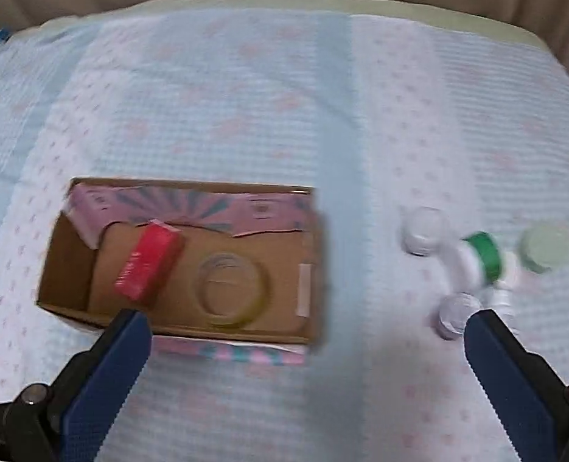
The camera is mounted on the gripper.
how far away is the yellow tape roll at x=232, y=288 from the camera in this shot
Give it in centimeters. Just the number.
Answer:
45.5
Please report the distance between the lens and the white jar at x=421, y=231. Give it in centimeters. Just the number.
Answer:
43.5
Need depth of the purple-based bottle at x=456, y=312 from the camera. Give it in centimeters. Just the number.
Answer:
39.8
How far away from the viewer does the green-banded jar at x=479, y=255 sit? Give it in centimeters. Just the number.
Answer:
39.3
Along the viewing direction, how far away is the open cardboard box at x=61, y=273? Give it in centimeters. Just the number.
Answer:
40.7
